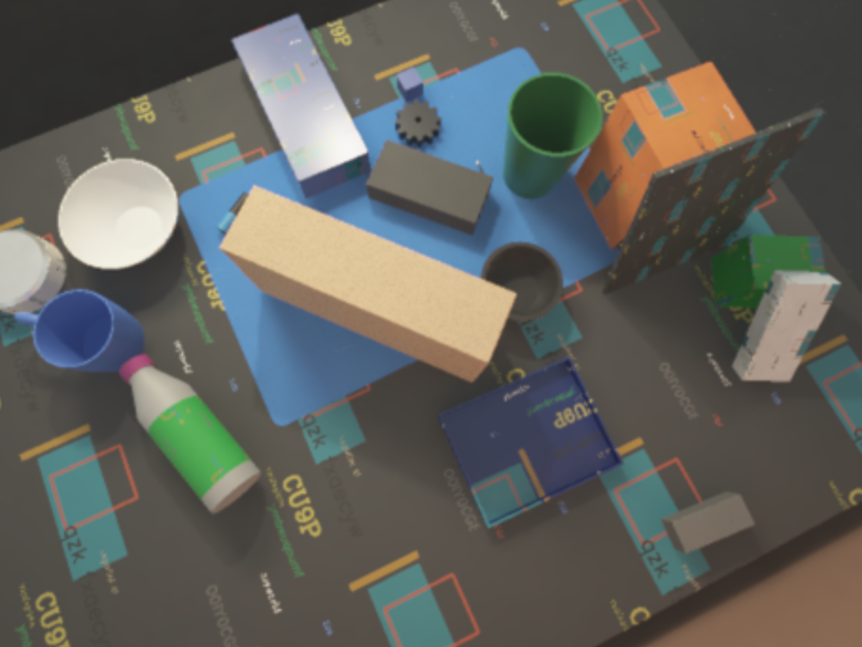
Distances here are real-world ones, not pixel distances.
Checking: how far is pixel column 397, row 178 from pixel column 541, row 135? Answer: 167 mm
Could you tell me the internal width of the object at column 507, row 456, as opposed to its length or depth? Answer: 111 mm
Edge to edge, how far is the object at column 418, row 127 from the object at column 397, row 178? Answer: 20 mm
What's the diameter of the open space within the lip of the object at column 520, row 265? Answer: 74 mm
